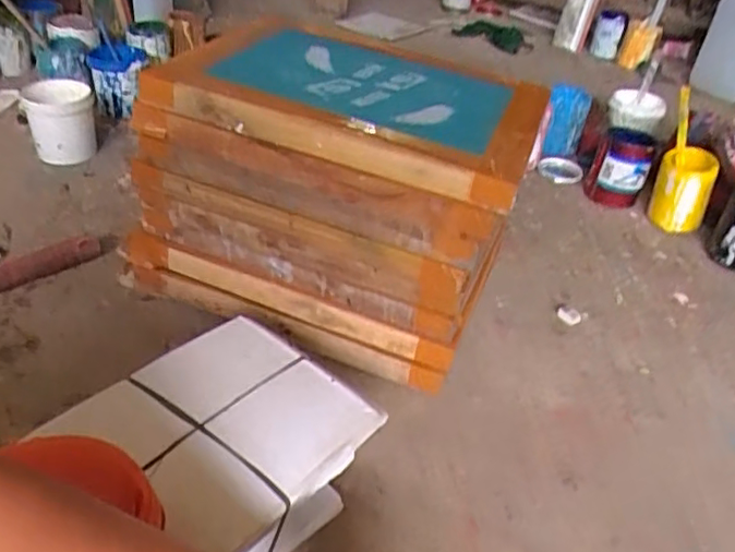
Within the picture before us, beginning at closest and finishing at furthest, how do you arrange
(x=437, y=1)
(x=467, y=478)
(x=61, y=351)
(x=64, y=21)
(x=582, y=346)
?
(x=467, y=478) < (x=61, y=351) < (x=582, y=346) < (x=64, y=21) < (x=437, y=1)

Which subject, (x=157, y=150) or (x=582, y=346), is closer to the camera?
(x=157, y=150)

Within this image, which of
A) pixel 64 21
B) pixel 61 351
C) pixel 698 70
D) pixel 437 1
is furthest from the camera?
pixel 437 1

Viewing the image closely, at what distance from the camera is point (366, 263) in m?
0.787

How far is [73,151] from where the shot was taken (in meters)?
1.159

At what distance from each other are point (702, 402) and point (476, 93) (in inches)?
19.91

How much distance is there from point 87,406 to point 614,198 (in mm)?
1004

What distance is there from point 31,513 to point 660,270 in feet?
3.355

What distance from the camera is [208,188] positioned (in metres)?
0.814

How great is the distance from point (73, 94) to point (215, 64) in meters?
0.409

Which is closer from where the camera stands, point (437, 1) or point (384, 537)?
point (384, 537)

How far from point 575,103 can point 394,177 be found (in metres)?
0.715

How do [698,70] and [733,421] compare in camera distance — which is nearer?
[733,421]

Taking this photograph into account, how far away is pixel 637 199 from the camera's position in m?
1.225

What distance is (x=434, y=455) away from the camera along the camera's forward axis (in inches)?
30.45

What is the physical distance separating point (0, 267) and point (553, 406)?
31.17 inches

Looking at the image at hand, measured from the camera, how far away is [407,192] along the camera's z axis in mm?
709

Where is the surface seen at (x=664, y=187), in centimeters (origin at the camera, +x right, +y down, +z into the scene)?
(52.4, -15.7, 114.7)

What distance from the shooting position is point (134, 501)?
44.5 centimetres

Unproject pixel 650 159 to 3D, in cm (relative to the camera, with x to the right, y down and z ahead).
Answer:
(50.4, -20.7, 116.0)

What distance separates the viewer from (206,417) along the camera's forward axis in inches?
24.61

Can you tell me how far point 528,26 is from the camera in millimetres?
1803

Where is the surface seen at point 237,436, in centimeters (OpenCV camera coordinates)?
(-12.5, 15.5, 62.5)
